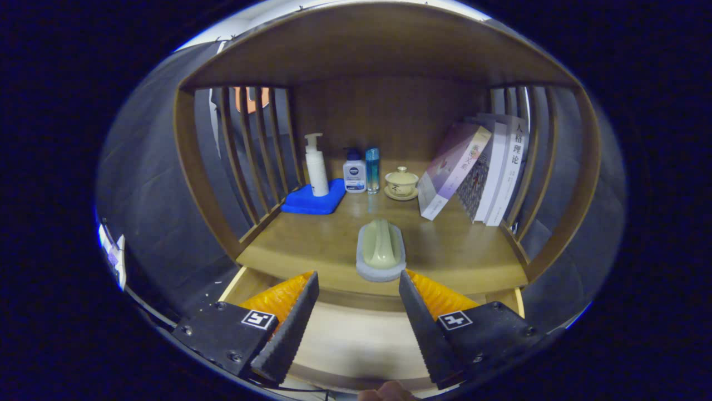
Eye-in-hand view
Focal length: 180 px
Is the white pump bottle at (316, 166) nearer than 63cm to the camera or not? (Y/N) Y
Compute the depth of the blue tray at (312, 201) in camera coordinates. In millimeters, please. 412mm
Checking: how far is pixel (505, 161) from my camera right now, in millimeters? 243mm
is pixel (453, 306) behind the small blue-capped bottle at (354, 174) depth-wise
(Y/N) N
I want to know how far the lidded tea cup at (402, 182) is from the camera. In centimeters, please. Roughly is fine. 40cm
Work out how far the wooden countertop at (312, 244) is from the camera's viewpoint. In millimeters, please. 309mm
